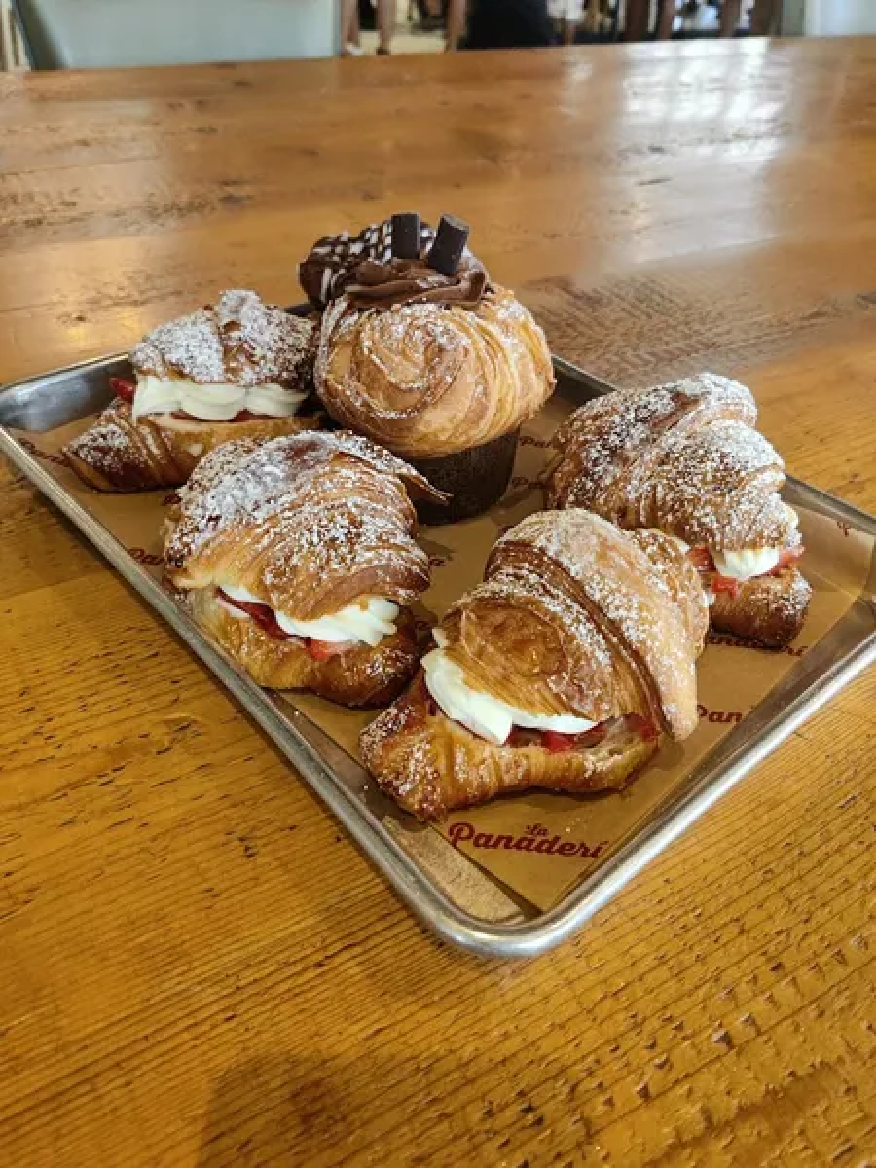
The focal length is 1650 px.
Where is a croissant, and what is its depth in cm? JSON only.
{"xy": [547, 670], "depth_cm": 53.8}
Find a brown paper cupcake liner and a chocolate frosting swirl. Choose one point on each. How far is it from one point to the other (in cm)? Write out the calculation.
Brown paper cupcake liner: at (468, 479), depth ≈ 67.7 cm
Chocolate frosting swirl: at (415, 283), depth ≈ 64.6 cm
Offset across the image ≈ 7.8 cm
Depth offset = 67.7 − 64.6 = 3.1 cm
Total distance = √(offset across the image² + depth offset²) = √(7.8² + 3.1²) = 8.4 cm
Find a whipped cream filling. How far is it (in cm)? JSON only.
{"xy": [331, 625], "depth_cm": 58.1}
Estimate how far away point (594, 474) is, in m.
0.64
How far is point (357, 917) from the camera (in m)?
0.52
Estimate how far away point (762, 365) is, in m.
0.82
